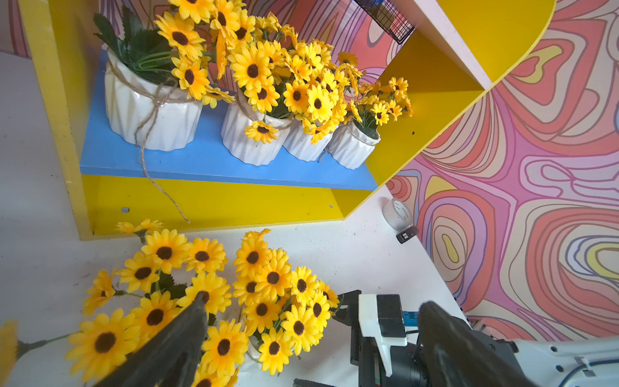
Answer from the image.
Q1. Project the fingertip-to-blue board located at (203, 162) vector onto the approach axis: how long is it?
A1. 20.3 centimetres

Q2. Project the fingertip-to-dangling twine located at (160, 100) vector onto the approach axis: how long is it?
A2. 16.5 centimetres

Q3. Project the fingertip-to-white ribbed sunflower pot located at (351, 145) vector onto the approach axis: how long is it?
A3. 36.7 centimetres

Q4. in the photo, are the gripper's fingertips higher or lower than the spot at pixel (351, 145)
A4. Lower

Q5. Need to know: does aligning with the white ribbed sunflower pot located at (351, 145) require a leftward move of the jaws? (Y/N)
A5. N

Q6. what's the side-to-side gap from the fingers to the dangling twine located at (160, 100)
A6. Left 14.9 centimetres

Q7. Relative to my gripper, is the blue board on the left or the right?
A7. Left

